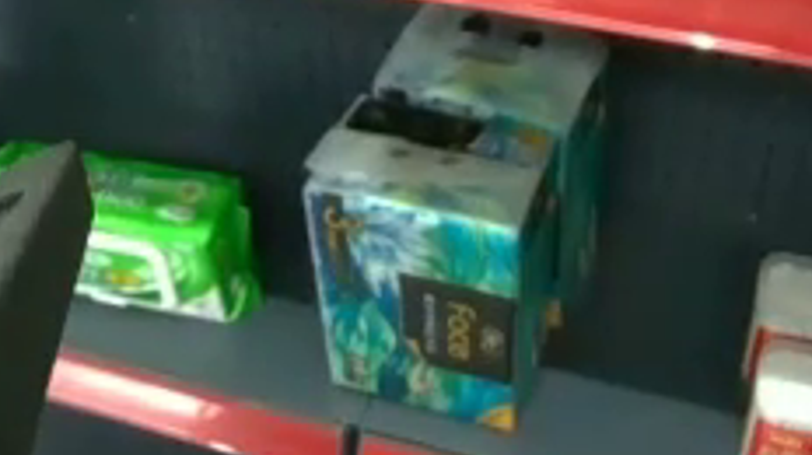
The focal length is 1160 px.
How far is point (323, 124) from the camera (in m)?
0.850
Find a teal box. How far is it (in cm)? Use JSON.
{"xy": [428, 218], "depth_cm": 63.9}
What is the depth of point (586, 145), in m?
0.740
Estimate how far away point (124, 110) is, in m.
0.904
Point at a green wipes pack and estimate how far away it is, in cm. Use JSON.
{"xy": [173, 225], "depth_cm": 75.1}
